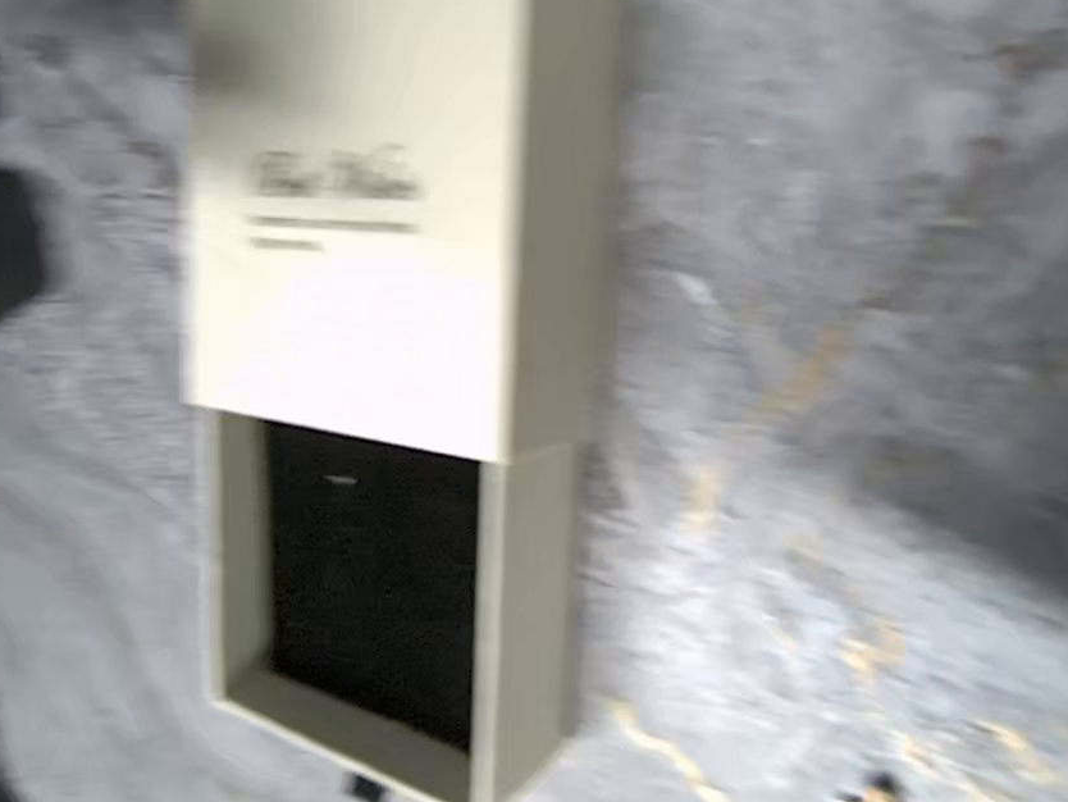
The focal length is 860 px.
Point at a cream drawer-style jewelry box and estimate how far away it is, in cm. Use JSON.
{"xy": [401, 158], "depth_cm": 14.5}
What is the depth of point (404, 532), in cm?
17.6
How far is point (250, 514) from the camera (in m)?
0.194
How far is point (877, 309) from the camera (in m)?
0.144
